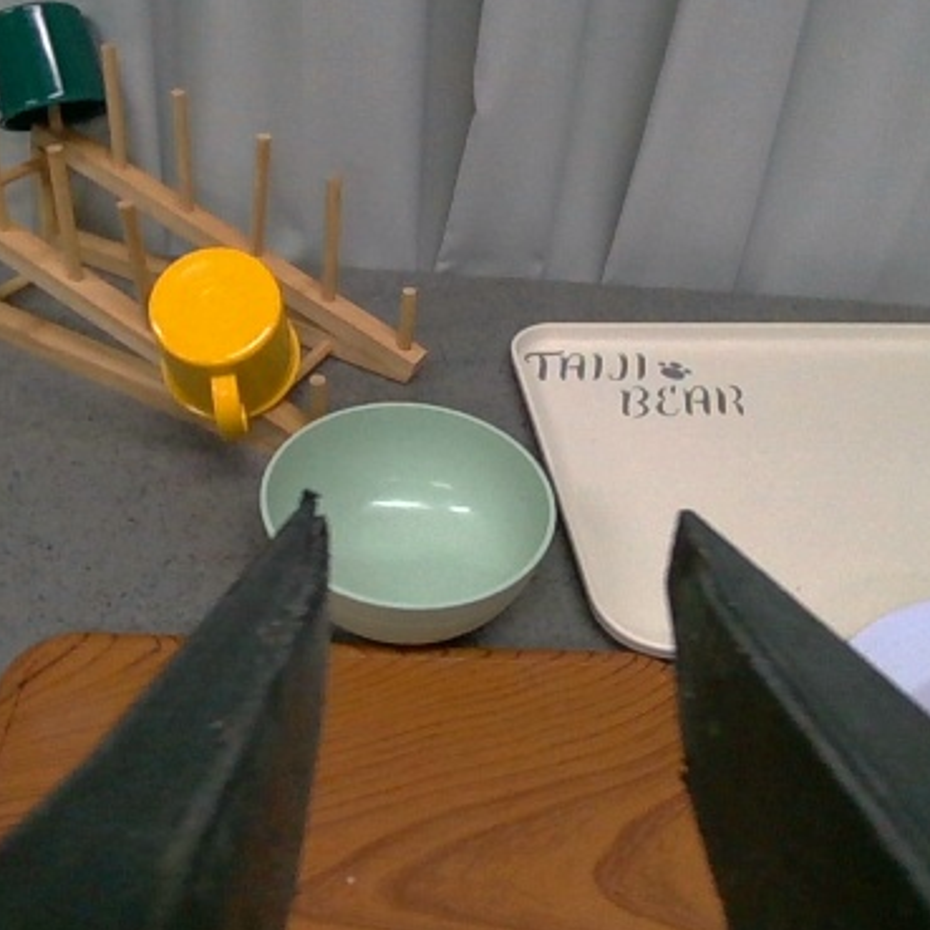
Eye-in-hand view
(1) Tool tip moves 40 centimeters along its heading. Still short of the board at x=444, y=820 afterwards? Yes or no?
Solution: no
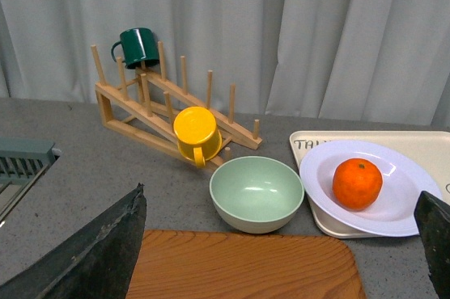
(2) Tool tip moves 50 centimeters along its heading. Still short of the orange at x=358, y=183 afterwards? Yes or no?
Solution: no
